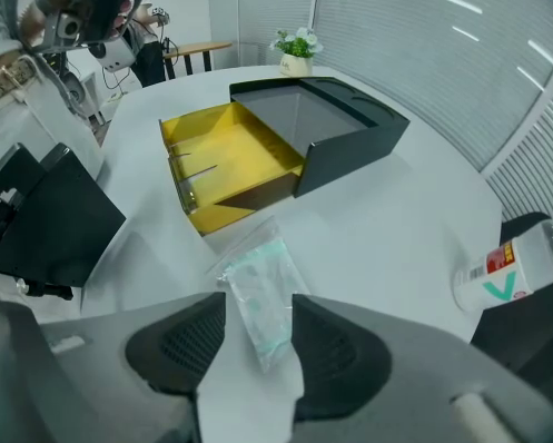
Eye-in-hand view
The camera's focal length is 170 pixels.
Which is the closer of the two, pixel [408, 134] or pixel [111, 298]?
pixel [111, 298]
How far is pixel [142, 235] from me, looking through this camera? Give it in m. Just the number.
0.161
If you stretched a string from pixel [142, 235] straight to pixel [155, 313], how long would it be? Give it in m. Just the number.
0.142
